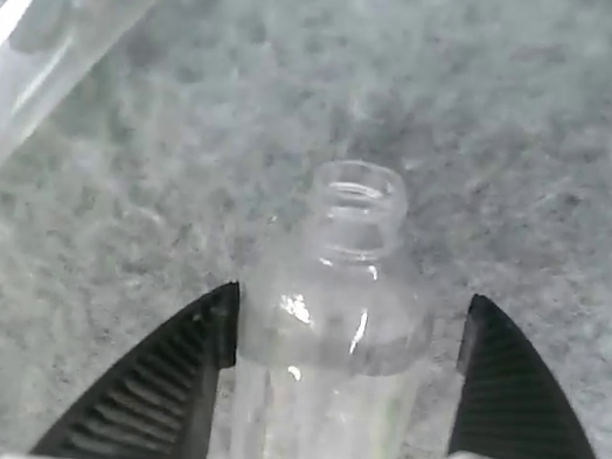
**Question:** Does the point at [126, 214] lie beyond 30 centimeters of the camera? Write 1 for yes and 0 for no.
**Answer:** 0

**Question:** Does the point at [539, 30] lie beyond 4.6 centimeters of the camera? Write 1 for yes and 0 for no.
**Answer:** 1

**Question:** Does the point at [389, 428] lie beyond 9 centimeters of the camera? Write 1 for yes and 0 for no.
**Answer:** 1

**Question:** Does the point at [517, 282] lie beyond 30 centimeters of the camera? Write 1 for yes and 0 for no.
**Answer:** 0

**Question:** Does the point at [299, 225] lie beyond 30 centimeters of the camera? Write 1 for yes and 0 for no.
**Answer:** 0

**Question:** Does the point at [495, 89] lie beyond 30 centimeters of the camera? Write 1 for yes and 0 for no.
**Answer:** 0

